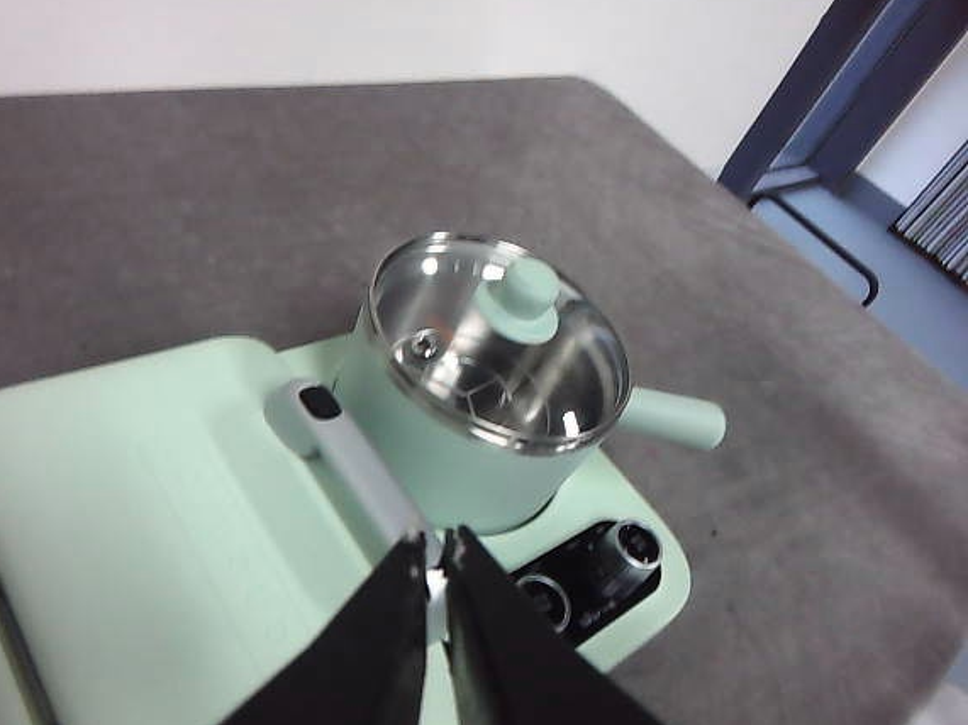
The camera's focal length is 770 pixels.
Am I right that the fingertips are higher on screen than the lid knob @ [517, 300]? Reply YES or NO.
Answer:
NO.
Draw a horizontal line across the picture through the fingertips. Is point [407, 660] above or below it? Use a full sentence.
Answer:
In the picture, point [407, 660] is below the fingertips.
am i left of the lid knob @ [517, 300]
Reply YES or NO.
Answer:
YES
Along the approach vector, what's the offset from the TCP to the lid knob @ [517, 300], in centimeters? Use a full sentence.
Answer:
Moving straight along its axis, the tool tip reaches the level of the lid knob @ [517, 300] after 28cm.
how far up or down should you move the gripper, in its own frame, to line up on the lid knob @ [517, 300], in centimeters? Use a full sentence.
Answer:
For the arm to point straight at the lid knob @ [517, 300], its up/down shift in the end effector's frame is 4cm down.
